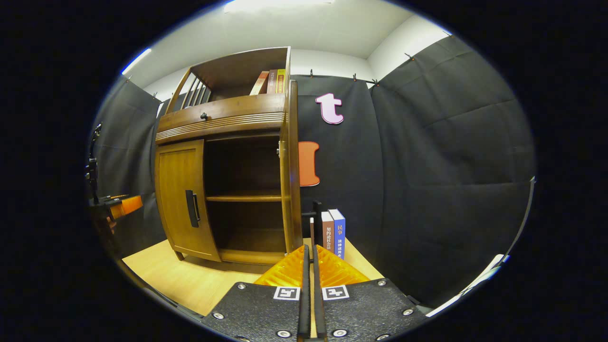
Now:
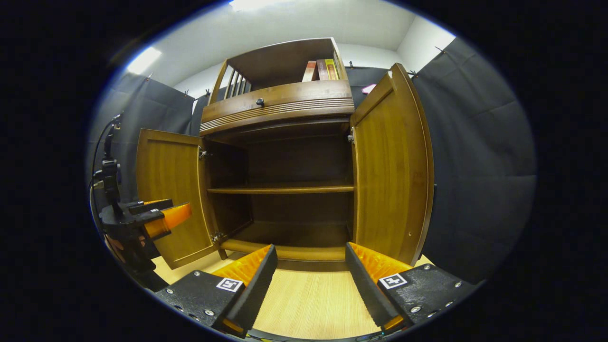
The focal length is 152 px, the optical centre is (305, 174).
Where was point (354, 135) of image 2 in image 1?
[280, 149]
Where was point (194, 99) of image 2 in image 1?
[160, 102]
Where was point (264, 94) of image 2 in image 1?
[211, 107]
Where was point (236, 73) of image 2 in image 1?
[197, 80]
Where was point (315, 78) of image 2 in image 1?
[263, 89]
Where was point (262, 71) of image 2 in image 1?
[221, 79]
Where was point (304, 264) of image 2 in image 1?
[250, 267]
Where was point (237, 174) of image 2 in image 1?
hidden
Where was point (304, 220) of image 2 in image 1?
[251, 226]
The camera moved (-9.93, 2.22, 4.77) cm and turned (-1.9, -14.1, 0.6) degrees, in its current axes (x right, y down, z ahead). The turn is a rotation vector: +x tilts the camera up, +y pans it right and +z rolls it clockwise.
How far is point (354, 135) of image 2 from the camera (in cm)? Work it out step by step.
Same point in image 1: (280, 149)
Lens distortion: too large to triangulate
Depth: about 38.3 cm
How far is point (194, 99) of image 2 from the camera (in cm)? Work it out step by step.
Same point in image 1: (160, 102)
Lens distortion: too large to triangulate
Depth: about 105.2 cm
